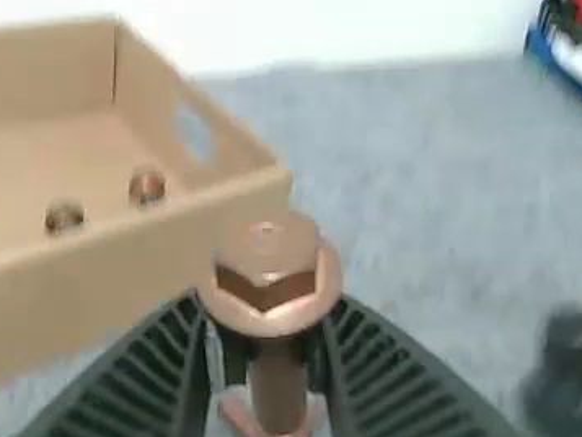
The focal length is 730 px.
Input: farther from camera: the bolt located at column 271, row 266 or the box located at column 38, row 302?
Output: It's the box.
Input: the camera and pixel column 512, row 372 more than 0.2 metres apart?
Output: Yes
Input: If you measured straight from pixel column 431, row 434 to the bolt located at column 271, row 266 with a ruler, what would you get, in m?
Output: Looks like 0.035 metres.
